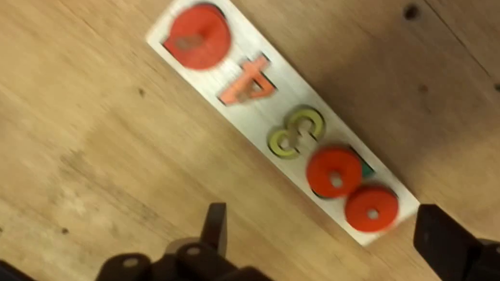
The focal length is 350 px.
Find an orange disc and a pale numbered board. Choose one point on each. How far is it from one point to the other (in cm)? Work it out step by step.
Orange disc: pixel (371, 209), depth ≈ 24.3 cm
Pale numbered board: pixel (257, 115), depth ≈ 24.2 cm
Offset across the image ≈ 10.1 cm
Depth offset = 24.3 - 24.2 = 0.1 cm
Distance = √(offset across the image² + depth offset²) = √(10.1² + 0.1²) = 10.1 cm
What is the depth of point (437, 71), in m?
0.23
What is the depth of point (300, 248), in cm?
28.7
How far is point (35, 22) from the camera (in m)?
0.23
